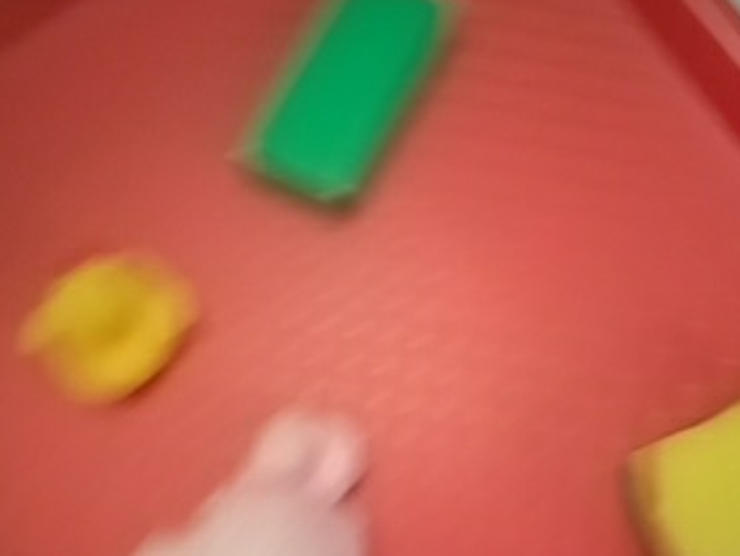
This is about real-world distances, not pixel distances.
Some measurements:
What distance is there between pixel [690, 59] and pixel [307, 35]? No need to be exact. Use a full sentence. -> In the real scene, pixel [690, 59] and pixel [307, 35] are separated by 4 inches, point to point.
